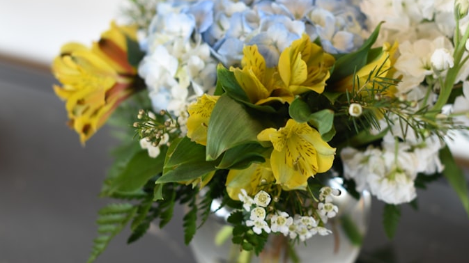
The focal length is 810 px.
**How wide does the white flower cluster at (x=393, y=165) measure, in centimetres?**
Around 5.9 cm across.

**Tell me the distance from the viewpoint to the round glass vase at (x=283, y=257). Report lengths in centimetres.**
Estimated at 57.9 cm.

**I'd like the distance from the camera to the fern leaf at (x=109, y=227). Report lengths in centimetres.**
52.1 cm.

